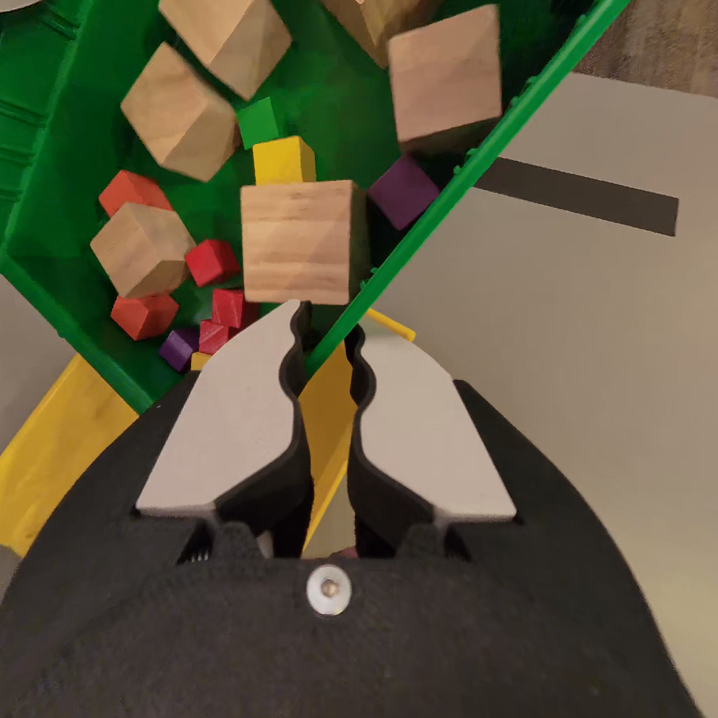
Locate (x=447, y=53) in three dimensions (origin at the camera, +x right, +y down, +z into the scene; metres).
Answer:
(0.032, -0.113, 0.132)

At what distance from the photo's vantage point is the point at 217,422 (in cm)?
7.8

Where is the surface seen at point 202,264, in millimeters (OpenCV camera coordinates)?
(-87, -53, 192)

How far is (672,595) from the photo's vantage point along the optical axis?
0.33 m

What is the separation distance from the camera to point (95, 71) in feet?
0.55

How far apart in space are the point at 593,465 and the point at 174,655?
0.38m

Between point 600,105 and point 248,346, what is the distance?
540mm

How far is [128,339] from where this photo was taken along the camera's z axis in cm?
19.9

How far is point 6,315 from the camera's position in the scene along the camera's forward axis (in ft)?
1.21

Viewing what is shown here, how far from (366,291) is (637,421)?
13.98 inches

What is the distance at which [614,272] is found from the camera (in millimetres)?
387

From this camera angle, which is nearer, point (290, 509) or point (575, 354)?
point (290, 509)

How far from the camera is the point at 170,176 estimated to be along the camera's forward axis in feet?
0.67

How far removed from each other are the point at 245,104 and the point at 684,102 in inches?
20.53

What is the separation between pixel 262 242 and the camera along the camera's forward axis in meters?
0.15

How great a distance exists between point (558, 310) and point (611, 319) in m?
0.05

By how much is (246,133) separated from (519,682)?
0.682 ft

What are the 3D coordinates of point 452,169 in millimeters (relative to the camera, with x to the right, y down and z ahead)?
(40, -86, 163)

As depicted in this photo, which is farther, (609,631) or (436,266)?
(436,266)

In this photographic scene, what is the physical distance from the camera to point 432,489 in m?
0.07

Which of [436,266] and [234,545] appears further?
[436,266]
